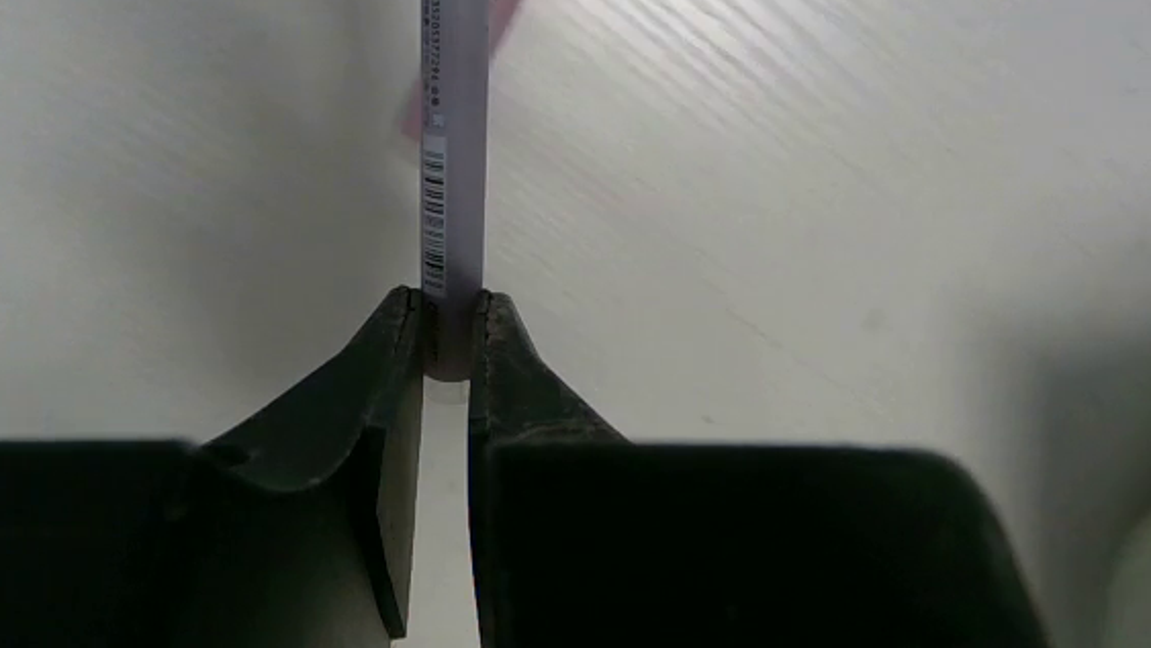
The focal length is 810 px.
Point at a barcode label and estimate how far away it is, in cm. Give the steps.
Location: (436, 148)
Edges: (434, 137), (434, 297)
Span in pixels = 297 - 137 = 160 px
Real span ~ 2.8 cm
Distance from the camera = focal length * real span / span in pixels = 810 * 2.8 / 160 = 14.2 cm
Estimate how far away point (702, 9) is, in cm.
18.8
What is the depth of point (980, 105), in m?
0.201
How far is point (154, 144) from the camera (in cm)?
18.9
